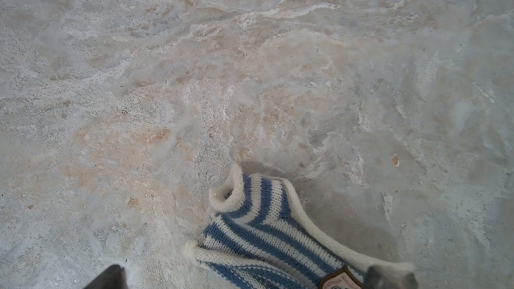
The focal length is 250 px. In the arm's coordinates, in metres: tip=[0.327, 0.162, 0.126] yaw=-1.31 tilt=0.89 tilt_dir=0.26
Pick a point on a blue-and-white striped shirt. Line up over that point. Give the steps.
Blue-and-white striped shirt: pixel (262, 226)
Going straight down, the gripper lands at: (236, 269)
Offset right in the image: about 0.020 m
Offset up in the image: about 0.027 m
Image right, in the arm's axes = (cos(yaw), sin(yaw)) = (cos(-1.31), sin(-1.31)) = (0.258, -0.966)
Image up, in the arm's axes = (-sin(yaw), cos(yaw)) = (0.966, 0.258)
Move = offset right * image right + offset up * image up = 0.020 * (0.258, -0.966) + 0.027 * (0.966, 0.258) = (0.031, -0.012) m
Goal = tip + move = (0.327, 0.162) + (0.031, -0.012) = (0.358, 0.150) m
Distance to move = sqrt(0.031^2 + (-0.012)^2) = 0.033 m
Lined up to begin with (within 0.02 m)? 0.033 >= 0.02, so no
